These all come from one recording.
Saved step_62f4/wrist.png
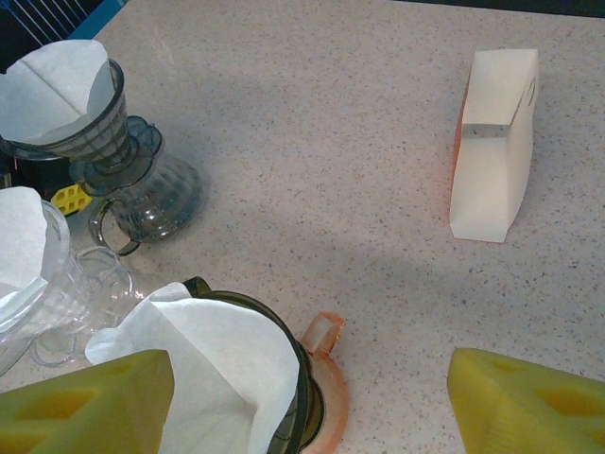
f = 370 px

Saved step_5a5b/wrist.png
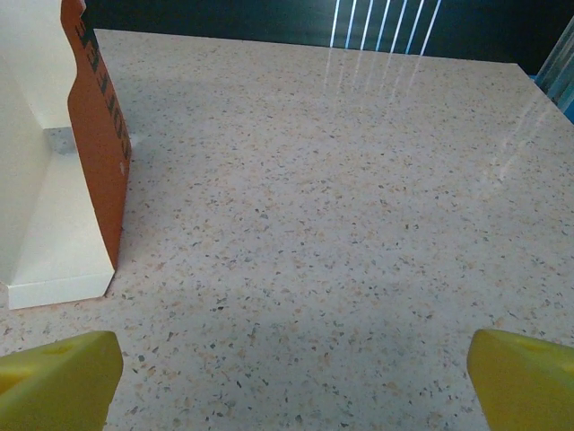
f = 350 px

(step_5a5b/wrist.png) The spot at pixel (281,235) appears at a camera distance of 22.0 cm.
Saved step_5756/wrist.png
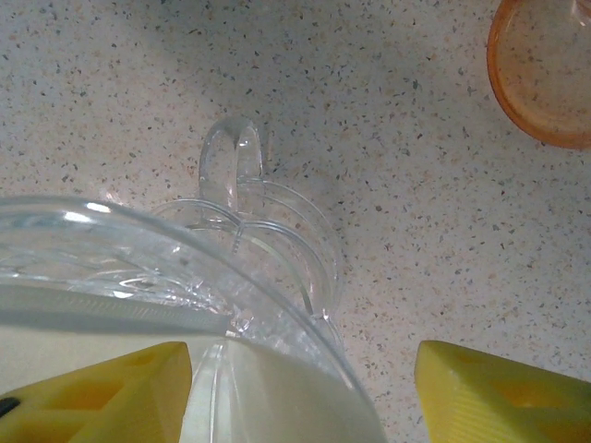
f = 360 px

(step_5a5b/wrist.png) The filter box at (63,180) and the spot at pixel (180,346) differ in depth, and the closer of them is the spot at pixel (180,346).
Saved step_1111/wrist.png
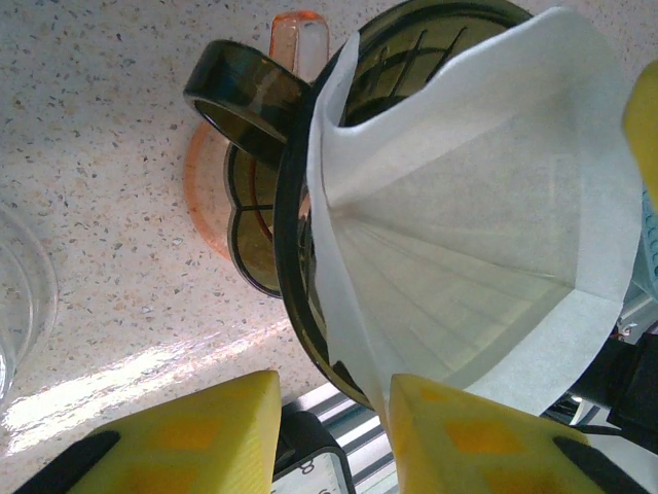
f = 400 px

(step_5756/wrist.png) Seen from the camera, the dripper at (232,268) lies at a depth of 23.1 cm.
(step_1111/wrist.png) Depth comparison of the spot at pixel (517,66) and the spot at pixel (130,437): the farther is the spot at pixel (517,66).
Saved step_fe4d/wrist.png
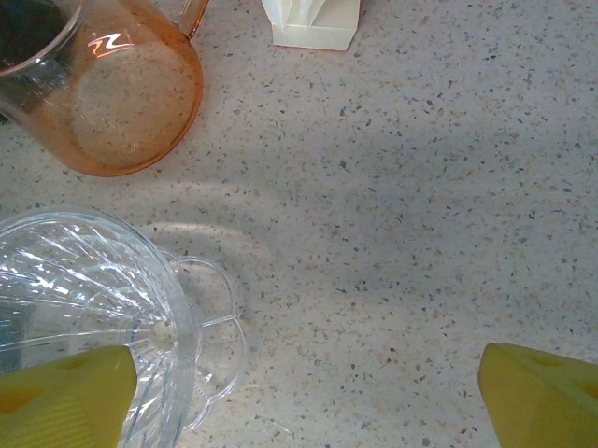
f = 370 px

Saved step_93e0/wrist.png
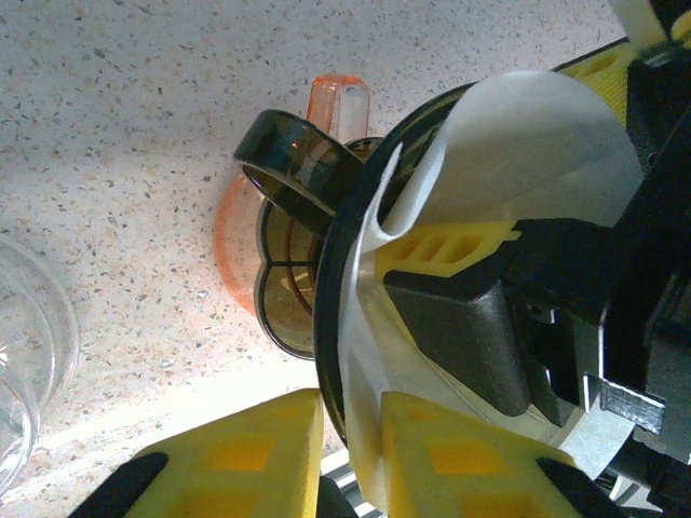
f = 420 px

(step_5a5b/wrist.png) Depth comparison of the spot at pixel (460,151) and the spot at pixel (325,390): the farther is the spot at pixel (460,151).
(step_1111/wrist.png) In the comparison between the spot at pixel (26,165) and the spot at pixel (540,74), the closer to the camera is the spot at pixel (540,74).
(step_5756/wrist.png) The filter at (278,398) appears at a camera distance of 22.5 cm.
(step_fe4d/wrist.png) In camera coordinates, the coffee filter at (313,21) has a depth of 20.2 cm.
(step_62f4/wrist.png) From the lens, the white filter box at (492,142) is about 39.5 cm away.
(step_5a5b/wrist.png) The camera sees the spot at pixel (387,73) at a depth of 38.4 cm.
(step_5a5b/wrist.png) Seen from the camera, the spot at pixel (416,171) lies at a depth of 27.3 cm.
